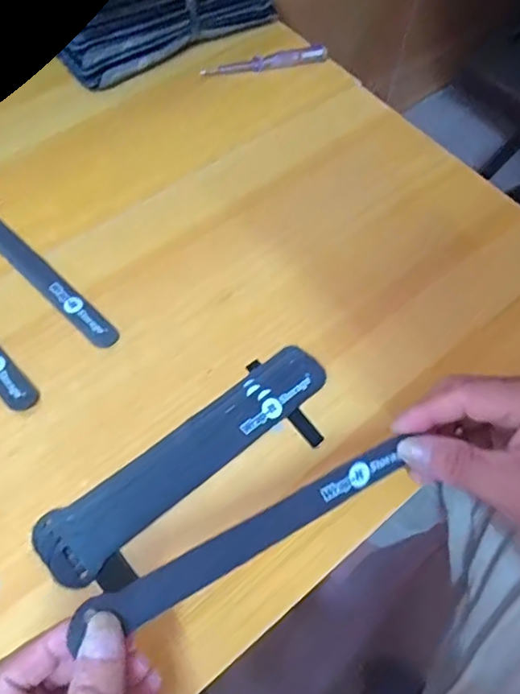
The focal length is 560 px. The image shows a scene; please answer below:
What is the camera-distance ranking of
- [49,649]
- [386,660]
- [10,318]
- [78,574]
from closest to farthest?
[49,649] < [78,574] < [10,318] < [386,660]

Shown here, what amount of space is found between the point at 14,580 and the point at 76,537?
3.9 cm

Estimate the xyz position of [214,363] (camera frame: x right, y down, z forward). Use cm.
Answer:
(-3.1, 1.1, 37.6)

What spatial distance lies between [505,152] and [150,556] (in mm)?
1251

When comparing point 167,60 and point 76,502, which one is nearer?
point 76,502

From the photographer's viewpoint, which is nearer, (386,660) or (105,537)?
(105,537)

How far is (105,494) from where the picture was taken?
13.23 inches

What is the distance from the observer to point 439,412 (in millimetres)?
294

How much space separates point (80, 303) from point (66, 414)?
3.26 inches

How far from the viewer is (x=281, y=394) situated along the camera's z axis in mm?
364

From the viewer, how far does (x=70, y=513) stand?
1.077 feet

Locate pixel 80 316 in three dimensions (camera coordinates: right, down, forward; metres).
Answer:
(-0.126, -0.022, 0.390)

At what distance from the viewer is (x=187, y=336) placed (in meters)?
0.38

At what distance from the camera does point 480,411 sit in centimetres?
28.4

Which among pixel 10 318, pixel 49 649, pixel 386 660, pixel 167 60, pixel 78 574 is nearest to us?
pixel 49 649

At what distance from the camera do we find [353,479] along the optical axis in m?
0.30

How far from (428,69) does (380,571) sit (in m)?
0.94

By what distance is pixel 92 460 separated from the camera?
0.34 meters

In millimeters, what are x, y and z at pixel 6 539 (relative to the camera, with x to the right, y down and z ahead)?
(-146, 111, 321)

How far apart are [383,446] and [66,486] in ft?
0.62

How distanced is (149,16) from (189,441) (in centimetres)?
36.5

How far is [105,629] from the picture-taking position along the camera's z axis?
240 millimetres

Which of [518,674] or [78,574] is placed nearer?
[78,574]
